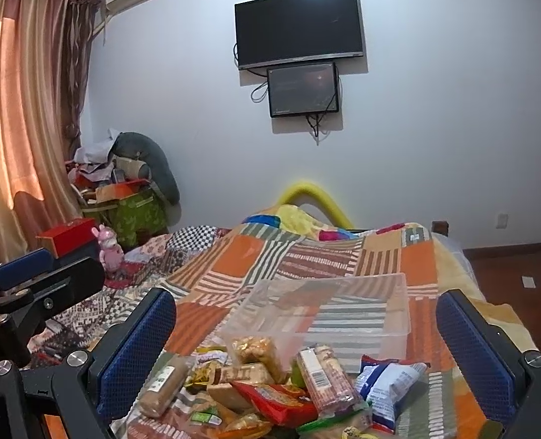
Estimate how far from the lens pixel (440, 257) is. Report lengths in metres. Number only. 0.72
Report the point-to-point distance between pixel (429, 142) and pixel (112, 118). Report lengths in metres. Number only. 2.20
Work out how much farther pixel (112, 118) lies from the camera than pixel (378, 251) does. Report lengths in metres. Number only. 1.20
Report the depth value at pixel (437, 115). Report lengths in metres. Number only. 1.52
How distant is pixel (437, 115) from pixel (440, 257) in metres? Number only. 1.17
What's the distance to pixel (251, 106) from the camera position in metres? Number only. 1.80
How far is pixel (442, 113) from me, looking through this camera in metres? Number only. 1.51
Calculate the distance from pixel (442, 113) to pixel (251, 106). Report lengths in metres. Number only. 1.13
